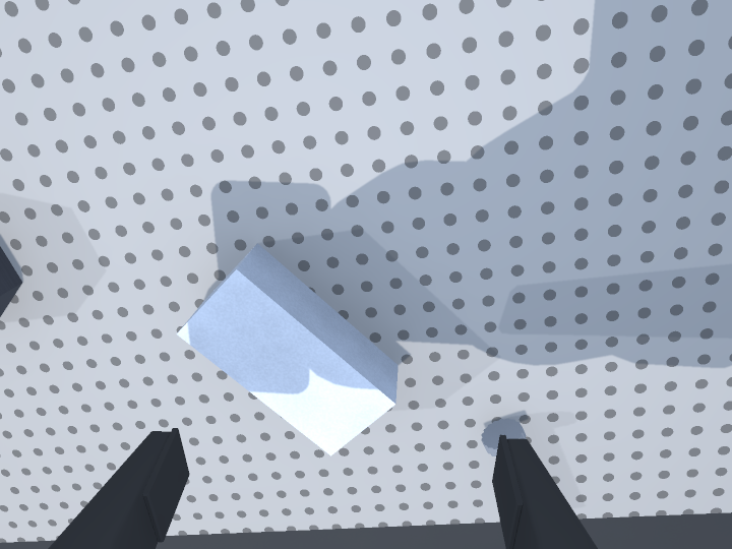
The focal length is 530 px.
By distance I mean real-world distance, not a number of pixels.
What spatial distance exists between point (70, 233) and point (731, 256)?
0.666ft

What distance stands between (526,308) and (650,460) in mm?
76

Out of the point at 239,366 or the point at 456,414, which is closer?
the point at 239,366

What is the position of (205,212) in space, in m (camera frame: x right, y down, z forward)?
(-0.050, -0.019, 0.165)

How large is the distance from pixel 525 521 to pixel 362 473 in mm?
103

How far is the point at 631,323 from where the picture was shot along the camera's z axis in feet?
0.550

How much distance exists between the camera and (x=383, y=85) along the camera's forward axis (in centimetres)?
14.6

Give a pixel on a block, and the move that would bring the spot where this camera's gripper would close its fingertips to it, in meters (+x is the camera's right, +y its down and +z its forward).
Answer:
(293, 352), offset (-0.015, -0.021, 0.028)

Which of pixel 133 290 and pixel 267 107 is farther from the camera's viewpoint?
pixel 133 290

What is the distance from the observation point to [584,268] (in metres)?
0.162

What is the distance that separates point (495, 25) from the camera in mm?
138

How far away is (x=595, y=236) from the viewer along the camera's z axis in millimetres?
158

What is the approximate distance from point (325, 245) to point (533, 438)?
0.100 meters

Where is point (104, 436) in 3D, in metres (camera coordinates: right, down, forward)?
(-0.101, 0.062, 0.205)

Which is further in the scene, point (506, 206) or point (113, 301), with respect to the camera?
point (113, 301)

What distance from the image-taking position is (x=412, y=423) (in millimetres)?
190

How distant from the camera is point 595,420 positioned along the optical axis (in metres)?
0.183

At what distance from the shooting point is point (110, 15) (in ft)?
0.476
